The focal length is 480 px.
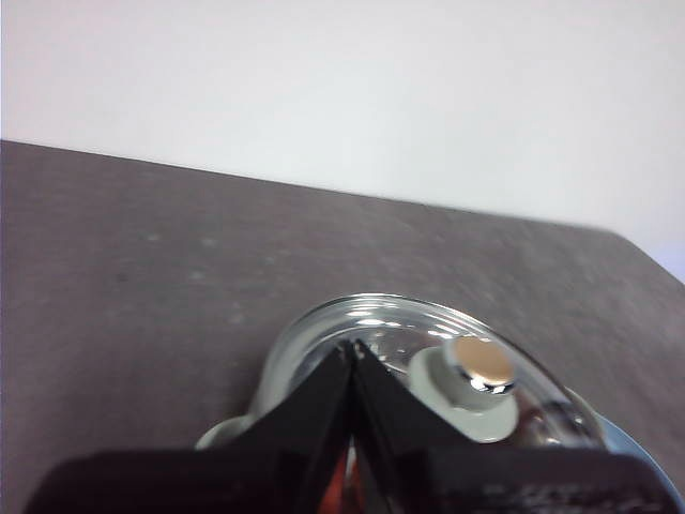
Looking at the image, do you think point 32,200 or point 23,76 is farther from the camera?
point 23,76

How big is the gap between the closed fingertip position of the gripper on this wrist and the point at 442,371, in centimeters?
15.9

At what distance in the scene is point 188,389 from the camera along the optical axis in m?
0.429

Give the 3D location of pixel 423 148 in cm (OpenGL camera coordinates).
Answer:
(12.4, 18.6, -82.7)

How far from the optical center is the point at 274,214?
70.8cm

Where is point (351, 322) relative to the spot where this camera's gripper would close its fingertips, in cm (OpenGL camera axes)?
(0.1, -2.2, -23.2)

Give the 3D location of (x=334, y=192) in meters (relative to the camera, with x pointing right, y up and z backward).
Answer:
(-0.027, 0.112, -0.827)

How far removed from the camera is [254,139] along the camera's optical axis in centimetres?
74.5

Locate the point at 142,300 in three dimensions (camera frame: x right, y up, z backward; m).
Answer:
(-0.211, -0.043, -0.497)

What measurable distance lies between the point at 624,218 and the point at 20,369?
1080 millimetres

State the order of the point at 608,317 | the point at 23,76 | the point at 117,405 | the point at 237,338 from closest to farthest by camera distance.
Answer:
the point at 117,405
the point at 237,338
the point at 23,76
the point at 608,317

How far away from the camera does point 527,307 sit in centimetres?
70.8

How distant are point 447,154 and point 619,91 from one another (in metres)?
0.308

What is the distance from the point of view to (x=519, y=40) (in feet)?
2.431

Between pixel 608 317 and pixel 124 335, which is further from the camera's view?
pixel 608 317

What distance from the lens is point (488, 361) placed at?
27.3 centimetres

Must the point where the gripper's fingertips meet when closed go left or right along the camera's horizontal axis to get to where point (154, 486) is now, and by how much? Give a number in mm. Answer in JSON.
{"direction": "left", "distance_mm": 21}

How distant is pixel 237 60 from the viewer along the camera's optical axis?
0.666 metres

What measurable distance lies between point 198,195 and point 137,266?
0.181 m

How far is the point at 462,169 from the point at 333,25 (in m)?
0.343

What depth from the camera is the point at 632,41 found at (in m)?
0.781

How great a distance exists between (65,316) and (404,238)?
477 mm

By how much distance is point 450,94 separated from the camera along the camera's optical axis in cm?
77.4

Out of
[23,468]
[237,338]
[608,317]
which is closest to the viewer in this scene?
[23,468]

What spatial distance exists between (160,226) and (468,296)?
1.382ft

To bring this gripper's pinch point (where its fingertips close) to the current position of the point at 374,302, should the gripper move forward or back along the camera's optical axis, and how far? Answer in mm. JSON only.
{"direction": "forward", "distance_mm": 244}

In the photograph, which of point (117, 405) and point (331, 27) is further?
point (331, 27)
